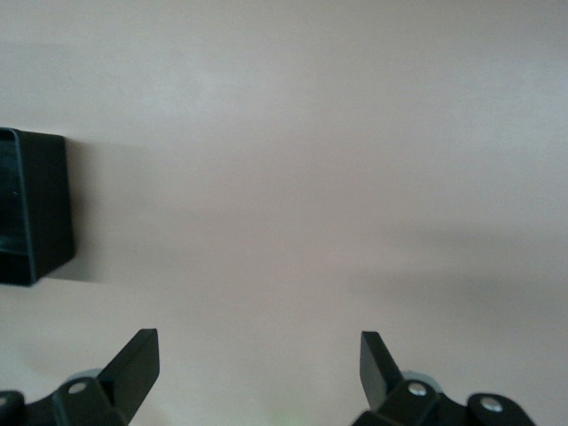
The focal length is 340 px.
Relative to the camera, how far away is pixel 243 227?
0.571 m

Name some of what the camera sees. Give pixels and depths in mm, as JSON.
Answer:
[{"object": "box", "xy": [35, 204], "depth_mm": 517}]

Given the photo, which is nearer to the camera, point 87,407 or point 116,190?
point 87,407

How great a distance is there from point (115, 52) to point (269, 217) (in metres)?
0.356

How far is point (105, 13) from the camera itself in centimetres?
52.6

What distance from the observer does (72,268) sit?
2.060 ft

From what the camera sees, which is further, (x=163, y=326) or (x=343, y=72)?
(x=163, y=326)

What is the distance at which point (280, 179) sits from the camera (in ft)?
1.794

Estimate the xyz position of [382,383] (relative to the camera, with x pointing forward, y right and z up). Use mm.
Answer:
(115, 33, -57)

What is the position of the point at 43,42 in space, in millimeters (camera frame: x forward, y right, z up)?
(547, -389, 277)

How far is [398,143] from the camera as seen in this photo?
0.513m

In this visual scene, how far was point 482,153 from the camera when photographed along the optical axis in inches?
19.76

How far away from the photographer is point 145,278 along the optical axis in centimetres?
61.4

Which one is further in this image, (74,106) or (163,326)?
(163,326)

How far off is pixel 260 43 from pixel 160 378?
62.3 centimetres

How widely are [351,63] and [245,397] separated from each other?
1.986 feet

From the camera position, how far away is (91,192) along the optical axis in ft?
1.941

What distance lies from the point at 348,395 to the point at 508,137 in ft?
1.639
